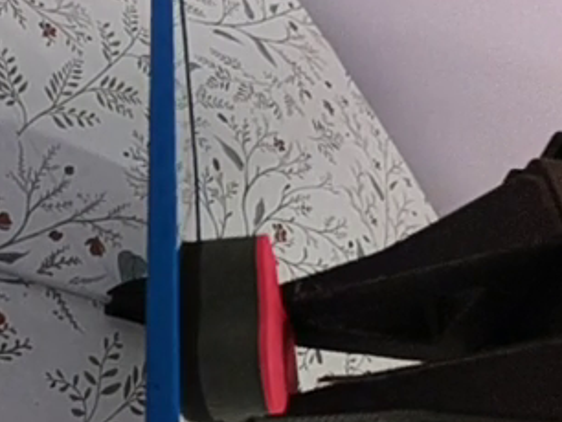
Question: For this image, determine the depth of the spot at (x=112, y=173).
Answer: approx. 35.7 centimetres

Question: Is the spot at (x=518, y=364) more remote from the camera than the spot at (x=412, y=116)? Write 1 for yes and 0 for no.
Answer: 0

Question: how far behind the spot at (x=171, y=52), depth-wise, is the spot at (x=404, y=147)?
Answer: approx. 61.9 centimetres

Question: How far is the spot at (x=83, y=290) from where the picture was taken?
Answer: approx. 30.3 centimetres

